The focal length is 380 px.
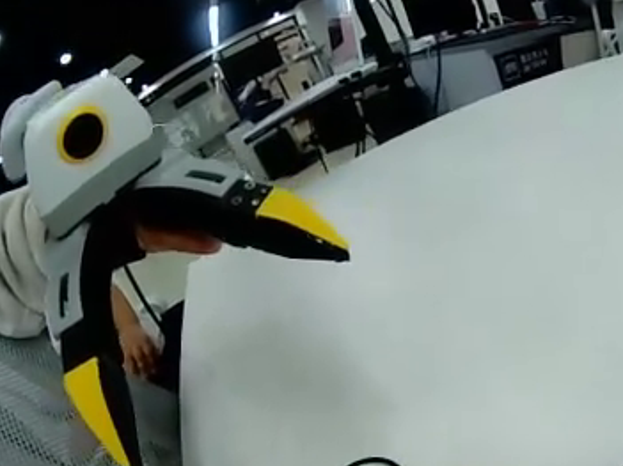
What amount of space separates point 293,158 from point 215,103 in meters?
2.184

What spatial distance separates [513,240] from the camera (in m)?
0.224

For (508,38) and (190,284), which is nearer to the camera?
(190,284)

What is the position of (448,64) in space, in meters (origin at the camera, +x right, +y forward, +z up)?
(0.755, 2.043, 1.070)

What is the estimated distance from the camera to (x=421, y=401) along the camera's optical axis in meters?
0.159

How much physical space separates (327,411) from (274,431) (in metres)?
0.036

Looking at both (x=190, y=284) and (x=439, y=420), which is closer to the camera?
(x=439, y=420)

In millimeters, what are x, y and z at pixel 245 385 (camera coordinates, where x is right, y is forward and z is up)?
(-49, 241, -101)

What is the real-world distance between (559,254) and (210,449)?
9.97 inches

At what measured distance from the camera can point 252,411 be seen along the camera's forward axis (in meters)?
0.215

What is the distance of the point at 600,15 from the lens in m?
1.536

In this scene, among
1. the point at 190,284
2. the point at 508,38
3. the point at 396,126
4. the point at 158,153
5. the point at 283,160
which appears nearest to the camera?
the point at 158,153

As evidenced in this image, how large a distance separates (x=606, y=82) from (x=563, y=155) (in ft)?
1.062

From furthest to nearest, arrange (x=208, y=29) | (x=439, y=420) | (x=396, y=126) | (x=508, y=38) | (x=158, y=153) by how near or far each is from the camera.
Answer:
(x=208, y=29) → (x=396, y=126) → (x=508, y=38) → (x=158, y=153) → (x=439, y=420)

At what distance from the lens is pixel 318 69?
4.680m

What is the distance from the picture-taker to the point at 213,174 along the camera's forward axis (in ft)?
0.648

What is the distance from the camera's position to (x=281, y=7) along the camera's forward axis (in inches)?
196.63

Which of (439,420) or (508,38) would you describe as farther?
(508,38)

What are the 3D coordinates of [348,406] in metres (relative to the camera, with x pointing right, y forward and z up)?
(0.017, 0.180, -0.090)

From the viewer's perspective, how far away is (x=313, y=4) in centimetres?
484.8

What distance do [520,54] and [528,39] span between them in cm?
10.4

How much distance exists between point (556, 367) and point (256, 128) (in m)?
0.641

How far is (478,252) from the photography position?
231mm
